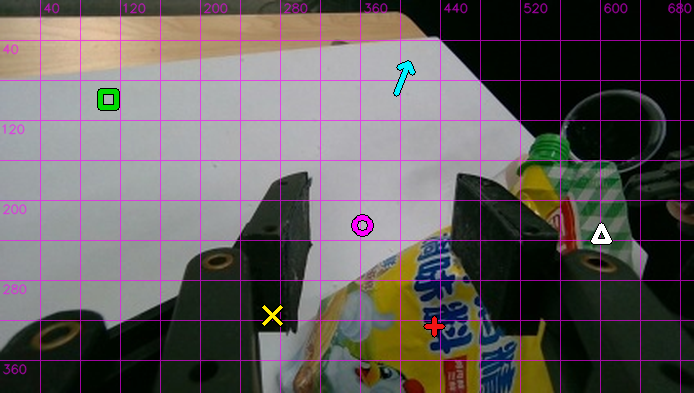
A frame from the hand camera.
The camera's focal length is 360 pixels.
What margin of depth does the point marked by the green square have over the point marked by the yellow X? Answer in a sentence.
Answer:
The front-to-back separation from the point marked by the yellow X back to the point marked by the green square is 20.0 cm.
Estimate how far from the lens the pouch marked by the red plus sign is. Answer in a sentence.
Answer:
The camera's distance to the pouch marked by the red plus sign comes out to 16.2 cm.
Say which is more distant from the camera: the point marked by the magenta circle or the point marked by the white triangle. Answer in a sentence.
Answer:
Of the two, the point marked by the magenta circle and the point marked by the white triangle, the farther is the point marked by the magenta circle.
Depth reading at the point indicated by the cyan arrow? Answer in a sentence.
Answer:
The camera sees the point indicated by the cyan arrow at a depth of 54.4 cm.
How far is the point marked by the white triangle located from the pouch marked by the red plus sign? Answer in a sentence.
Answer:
The segment joining the point marked by the white triangle and the pouch marked by the red plus sign has a length of 8.1 cm.
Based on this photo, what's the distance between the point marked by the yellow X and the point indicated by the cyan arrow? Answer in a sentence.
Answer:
The vector from the point marked by the yellow X to the point indicated by the cyan arrow has a length of 53.1 cm.
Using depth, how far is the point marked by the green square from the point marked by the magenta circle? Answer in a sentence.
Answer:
The real-world distance between the point marked by the green square and the point marked by the magenta circle is approximately 23.2 cm.
